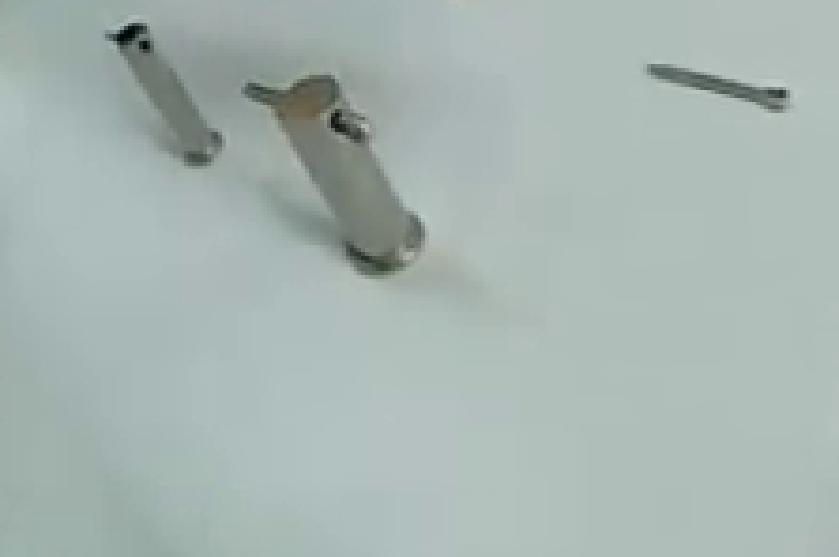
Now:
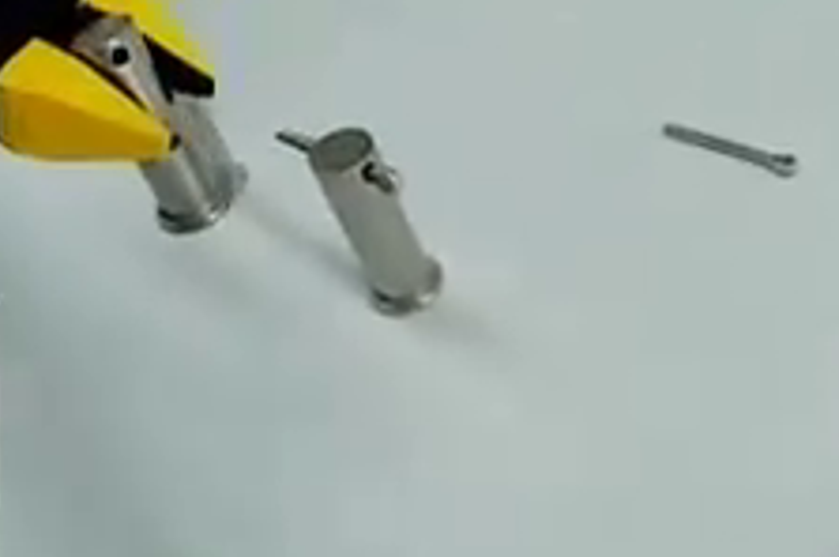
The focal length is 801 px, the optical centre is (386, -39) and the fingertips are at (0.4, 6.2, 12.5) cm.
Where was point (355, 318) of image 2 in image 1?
[335, 277]
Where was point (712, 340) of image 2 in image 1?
[708, 289]
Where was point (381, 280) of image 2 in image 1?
[359, 237]
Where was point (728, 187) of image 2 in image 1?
[719, 127]
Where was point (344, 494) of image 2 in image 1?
[330, 462]
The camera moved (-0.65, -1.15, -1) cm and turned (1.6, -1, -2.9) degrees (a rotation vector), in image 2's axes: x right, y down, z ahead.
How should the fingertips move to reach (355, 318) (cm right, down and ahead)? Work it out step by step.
Same point in image 1: (335, 277)
Lens distortion: too large to triangulate
Depth ≈ 24.2 cm
Right of the camera ≈ -1.0 cm
Down from the camera ≈ 11.6 cm
From the fingertips = (right, down, depth) - fingertips = (-1.0, 11.6, 24.2) - (0.4, 6.2, 12.5) = (-1.4, 5.4, 11.7) cm
Between the fingers? no
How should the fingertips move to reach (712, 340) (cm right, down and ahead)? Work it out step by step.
Same point in image 1: (708, 289)
Lens distortion: too large to triangulate
Depth ≈ 19.2 cm
Right of the camera ≈ 9.1 cm
Down from the camera ≈ 10.6 cm
From the fingertips = (right, down, depth) - fingertips = (9.1, 10.6, 19.2) - (0.4, 6.2, 12.5) = (8.7, 4.4, 6.7) cm
Between the fingers? no
